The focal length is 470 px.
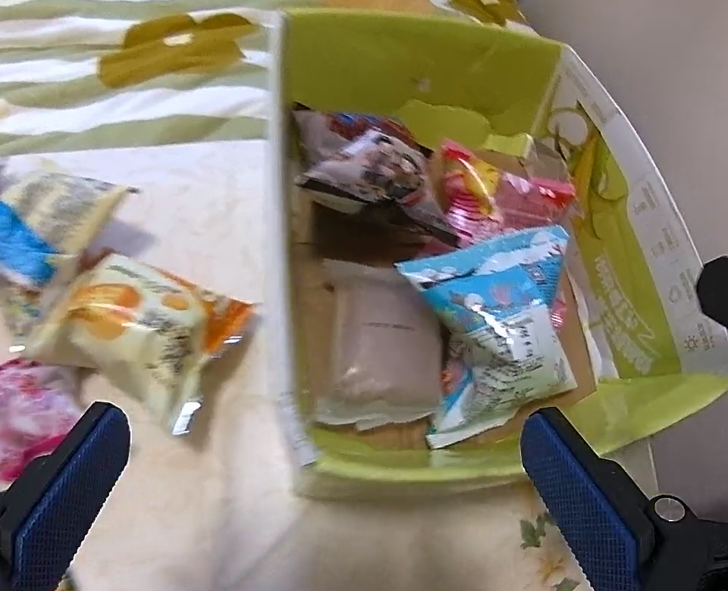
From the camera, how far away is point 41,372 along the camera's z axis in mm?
223

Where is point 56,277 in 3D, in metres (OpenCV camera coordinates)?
(-0.188, -0.009, 0.243)

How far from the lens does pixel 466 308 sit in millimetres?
257

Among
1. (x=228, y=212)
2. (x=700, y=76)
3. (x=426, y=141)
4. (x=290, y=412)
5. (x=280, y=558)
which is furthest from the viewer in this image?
(x=700, y=76)

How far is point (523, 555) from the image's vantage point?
0.879ft

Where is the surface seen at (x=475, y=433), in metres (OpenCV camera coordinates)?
(0.072, 0.088, 0.285)

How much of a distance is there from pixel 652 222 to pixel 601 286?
0.068 m

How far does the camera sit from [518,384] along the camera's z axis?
9.85 inches

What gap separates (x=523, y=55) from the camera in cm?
34.8

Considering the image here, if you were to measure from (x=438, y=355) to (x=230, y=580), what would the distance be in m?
0.186

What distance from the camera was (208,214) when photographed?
34.2 cm

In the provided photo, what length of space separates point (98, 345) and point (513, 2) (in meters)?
1.307

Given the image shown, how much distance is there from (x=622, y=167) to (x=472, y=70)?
151 mm

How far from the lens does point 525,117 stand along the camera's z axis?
1.315 feet

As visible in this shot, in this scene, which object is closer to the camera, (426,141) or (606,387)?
(606,387)

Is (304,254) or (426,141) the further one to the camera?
(426,141)

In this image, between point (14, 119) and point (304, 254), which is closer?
point (304, 254)

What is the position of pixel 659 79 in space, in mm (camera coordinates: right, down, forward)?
(651, -453, 786)

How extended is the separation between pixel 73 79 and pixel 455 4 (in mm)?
879

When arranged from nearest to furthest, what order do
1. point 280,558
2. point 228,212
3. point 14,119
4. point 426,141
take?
1. point 280,558
2. point 228,212
3. point 426,141
4. point 14,119

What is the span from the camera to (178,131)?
591mm

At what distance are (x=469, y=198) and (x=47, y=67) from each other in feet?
2.555

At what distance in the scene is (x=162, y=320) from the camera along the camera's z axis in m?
0.233
